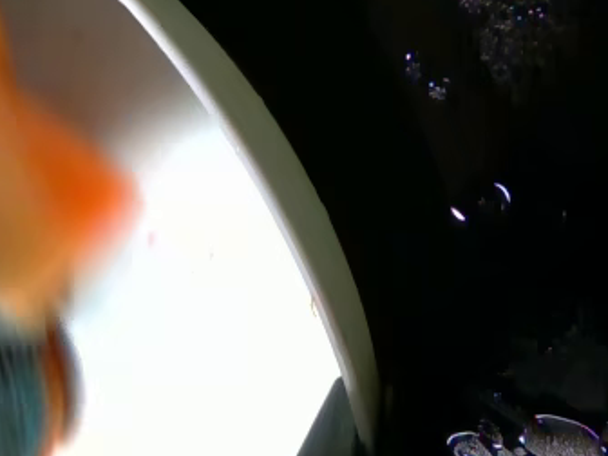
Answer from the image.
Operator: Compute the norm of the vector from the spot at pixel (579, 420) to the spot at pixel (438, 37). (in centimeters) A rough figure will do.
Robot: 6 cm.
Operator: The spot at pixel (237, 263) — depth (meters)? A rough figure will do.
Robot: 0.12 m.
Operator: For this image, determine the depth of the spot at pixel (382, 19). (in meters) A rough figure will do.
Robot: 0.08 m.
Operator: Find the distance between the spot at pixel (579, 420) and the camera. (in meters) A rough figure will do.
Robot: 0.09 m.
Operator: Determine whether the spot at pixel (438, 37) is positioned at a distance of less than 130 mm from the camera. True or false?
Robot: True.
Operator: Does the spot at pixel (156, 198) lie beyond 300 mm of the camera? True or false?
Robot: False.
